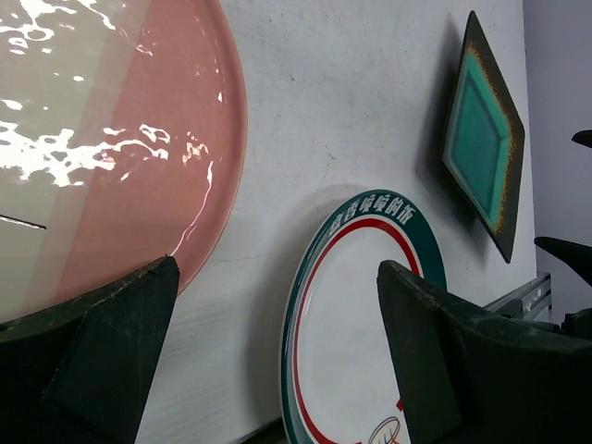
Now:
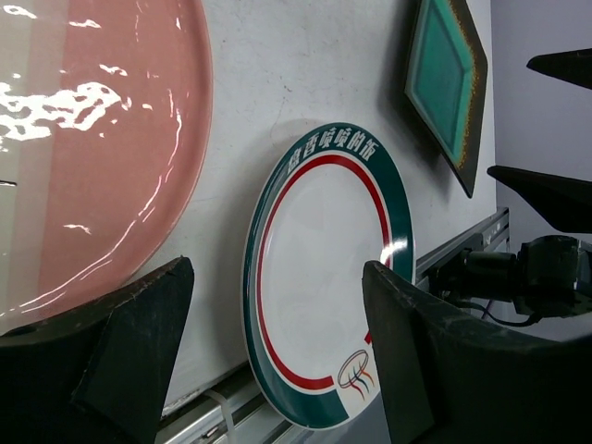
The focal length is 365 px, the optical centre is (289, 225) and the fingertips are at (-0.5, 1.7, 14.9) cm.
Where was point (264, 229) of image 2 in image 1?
[304, 287]
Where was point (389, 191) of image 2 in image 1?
[426, 256]
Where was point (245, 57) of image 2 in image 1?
[295, 129]
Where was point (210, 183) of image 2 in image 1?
[256, 242]
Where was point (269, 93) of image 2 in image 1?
[315, 161]
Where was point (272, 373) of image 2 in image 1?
[303, 433]
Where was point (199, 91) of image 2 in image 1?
[232, 155]
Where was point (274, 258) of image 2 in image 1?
[312, 316]
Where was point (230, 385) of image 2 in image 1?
[258, 443]
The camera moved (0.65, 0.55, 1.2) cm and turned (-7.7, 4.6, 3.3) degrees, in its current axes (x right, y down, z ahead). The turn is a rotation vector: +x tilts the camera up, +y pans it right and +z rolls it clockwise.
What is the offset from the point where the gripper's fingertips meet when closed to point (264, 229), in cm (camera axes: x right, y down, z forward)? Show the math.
In image 1: (304, 287)
Lens distortion: small
With the camera's turn undone = (304, 287) rotated by (7.7, -4.6, -3.3) degrees = (277, 237)
Disparity in x = 277 - 264 = 13 px
Pixels from centre = 277 - 289 = -12 px
Depth = (focal length * move right - pixels from centre * move ahead) / disparity = (365 * 0.65 - (-12) * 1.2) / 13 = (237.25 - (-14.4)) / 13 = 251.65 / 13 = 19.4 cm
Right of the camera = (x - centre x) * depth / focal length = (264 - 289) * 19.4 / 365 = -1.3 cm
Down from the camera = (y - centre y) * depth / focal length = (229 - 225) * 19.4 / 365 = 0.2 cm
Offset = (right, down, depth) - fingertips = (-1.3, 0.2, 19.4) - (-0.5, 1.7, 14.9) = (-0.8, -1.5, 4.5) cm
Between the fingers? no
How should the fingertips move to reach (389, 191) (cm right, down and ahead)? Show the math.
In image 1: (426, 256)
Lens distortion: small
With the camera's turn undone = (426, 256) rotated by (7.7, -4.6, -3.3) degrees = (393, 200)
Disparity in y = 200 - 191 = 9 px, too small to triangulate
Depth by eye ~ 29.9 cm
Right of the camera = (x - centre x) * depth / focal length = (389 - 289) * 29.9 / 365 = 8.2 cm
Down from the camera = (y - centre y) * depth / focal length = (191 - 225) * 29.9 / 365 = -2.8 cm
Offset = (right, down, depth) - fingertips = (8.2, -2.8, 29.9) - (-0.5, 1.7, 14.9) = (8.7, -4.5, 15.0) cm
Between the fingers? no
